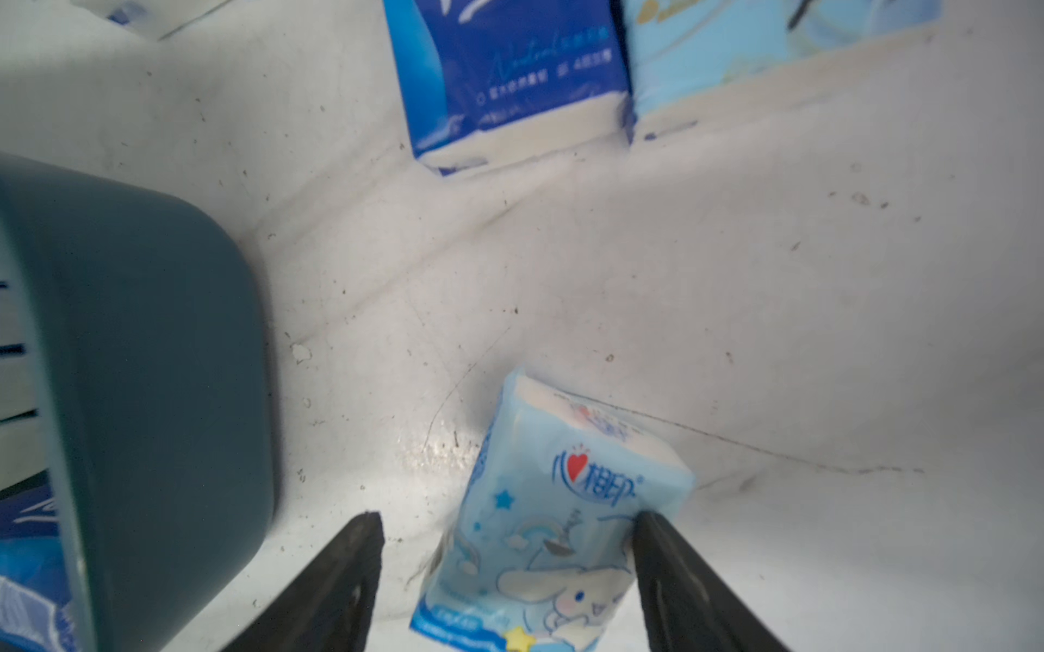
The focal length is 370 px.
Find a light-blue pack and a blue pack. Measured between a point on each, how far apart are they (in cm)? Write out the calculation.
Light-blue pack: at (530, 574), depth ≈ 9.2 cm
Blue pack: at (495, 62), depth ≈ 8.0 cm
Offset across the image ≈ 11.2 cm
Depth offset = 9.2 - 8.0 = 1.2 cm
Distance = sqrt(offset across the image^2 + depth offset^2) = sqrt(11.2^2 + 1.2^2) = 11.3 cm
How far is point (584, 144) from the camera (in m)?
0.10
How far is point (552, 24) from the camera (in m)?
0.08
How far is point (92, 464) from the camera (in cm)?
8.2
